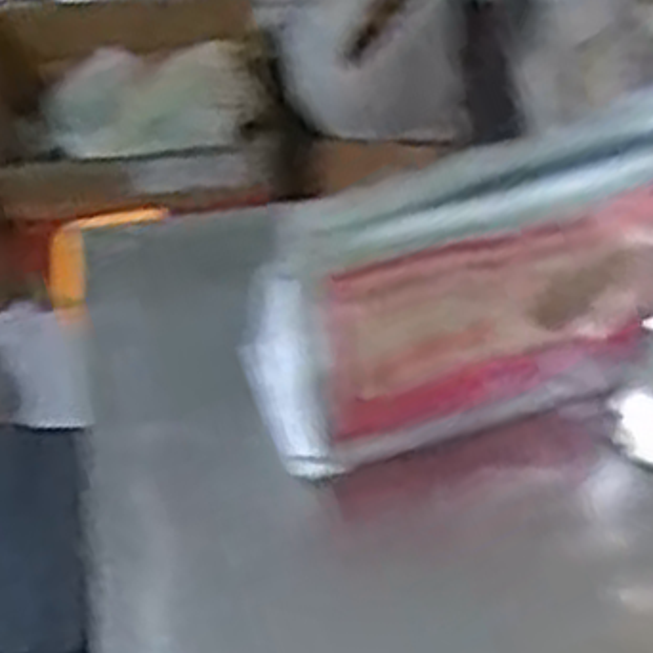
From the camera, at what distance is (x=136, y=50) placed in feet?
5.388

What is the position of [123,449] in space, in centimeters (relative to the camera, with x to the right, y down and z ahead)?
(-9.8, 5.9, 70.8)

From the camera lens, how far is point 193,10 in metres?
1.597

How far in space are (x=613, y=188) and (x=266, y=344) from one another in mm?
168

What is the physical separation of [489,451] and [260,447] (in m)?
0.119

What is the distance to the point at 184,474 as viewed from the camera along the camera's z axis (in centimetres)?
71.0

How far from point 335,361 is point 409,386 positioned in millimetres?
52

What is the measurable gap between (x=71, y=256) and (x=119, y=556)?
0.169m

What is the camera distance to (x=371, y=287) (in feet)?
2.076

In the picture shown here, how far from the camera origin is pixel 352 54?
1572mm

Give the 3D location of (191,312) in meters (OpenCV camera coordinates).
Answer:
(-0.078, -0.008, 0.860)

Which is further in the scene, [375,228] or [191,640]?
[191,640]

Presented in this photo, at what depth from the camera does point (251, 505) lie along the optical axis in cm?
71.4

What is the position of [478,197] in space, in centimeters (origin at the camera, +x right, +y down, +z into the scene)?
(6.1, -5.3, 62.2)

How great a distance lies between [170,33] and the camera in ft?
5.371

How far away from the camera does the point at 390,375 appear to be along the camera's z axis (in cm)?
67.6

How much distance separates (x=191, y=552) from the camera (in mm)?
715

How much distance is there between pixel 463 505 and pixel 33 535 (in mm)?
527

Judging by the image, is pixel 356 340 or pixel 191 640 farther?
pixel 191 640
